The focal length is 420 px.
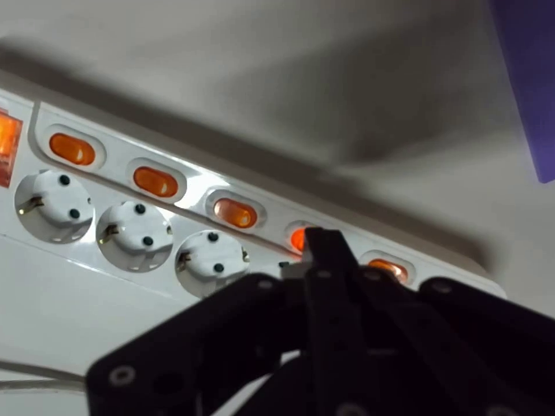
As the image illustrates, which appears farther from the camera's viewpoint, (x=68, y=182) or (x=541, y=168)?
(x=541, y=168)

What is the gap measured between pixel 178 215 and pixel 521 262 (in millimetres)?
206

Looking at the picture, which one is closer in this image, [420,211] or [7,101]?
[7,101]

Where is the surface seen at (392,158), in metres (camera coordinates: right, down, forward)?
(0.064, -0.028, 0.242)

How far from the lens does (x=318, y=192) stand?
0.808ft

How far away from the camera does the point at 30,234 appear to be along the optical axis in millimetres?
207

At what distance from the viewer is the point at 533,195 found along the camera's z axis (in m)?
0.252

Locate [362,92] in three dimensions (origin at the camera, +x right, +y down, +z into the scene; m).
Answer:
(0.045, -0.061, 0.230)

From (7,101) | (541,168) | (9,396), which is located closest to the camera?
(7,101)

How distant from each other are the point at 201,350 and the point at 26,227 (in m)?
0.159

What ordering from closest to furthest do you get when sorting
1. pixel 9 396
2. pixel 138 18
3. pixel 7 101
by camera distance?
pixel 7 101 → pixel 138 18 → pixel 9 396

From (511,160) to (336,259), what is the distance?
15.6 centimetres

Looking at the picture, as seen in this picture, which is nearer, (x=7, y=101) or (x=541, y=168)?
(x=7, y=101)

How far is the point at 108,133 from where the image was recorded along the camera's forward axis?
196mm

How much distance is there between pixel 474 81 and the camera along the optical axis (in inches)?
9.08

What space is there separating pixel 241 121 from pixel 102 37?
0.275 feet

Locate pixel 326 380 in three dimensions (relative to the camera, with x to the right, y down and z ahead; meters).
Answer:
(0.009, 0.031, 0.077)

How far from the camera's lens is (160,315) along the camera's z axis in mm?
269

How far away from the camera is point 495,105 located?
235mm

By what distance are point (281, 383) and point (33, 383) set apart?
10.22 inches

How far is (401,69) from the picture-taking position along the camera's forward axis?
0.227 metres

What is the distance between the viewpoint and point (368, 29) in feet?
0.721

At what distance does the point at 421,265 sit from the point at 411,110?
0.083 metres
